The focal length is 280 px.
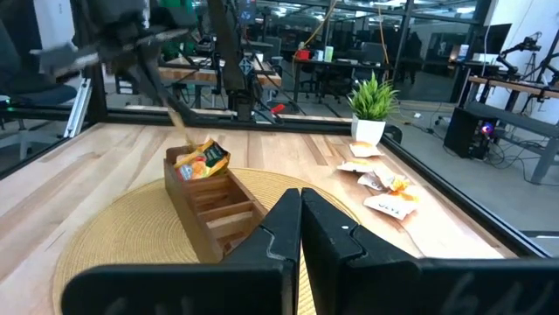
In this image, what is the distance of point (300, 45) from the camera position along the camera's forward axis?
138.27 inches

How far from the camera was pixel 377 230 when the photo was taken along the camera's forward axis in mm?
374

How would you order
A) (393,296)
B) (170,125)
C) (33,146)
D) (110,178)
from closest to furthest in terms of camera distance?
(393,296), (110,178), (33,146), (170,125)

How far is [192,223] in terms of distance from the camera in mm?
309

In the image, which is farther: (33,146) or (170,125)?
(170,125)

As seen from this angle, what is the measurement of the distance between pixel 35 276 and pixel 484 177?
3101 mm

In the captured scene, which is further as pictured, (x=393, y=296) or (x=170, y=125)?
(x=170, y=125)

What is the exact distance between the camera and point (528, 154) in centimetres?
310.8

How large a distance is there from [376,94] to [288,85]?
10.790ft

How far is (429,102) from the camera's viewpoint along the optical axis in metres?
4.22

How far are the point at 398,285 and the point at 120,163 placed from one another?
0.55m

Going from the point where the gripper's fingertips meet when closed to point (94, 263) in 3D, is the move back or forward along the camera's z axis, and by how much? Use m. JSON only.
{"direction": "forward", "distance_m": 0.172}

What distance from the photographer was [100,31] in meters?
0.31

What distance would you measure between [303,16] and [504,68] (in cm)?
247.3

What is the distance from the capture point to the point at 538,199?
2.23 meters

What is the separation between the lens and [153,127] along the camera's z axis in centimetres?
69.8

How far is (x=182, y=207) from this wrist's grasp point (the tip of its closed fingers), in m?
0.26

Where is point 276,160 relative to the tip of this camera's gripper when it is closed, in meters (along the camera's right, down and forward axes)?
(-0.015, -0.013, 0.458)

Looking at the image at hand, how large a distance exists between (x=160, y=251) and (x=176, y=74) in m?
1.44

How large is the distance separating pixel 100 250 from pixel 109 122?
50.2 centimetres

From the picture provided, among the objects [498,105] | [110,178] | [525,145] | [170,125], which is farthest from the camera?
[498,105]

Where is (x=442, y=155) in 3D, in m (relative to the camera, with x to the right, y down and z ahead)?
(1.744, -0.026, 3.004)

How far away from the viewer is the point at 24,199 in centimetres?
37.6

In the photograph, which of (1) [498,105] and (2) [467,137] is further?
(1) [498,105]

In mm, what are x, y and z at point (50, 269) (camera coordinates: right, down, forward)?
(-219, 108, 270)

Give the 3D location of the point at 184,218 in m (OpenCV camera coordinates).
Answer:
(-0.112, 0.072, 0.339)

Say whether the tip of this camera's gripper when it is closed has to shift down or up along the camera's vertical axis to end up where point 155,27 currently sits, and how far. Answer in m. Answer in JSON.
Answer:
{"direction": "up", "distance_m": 0.176}
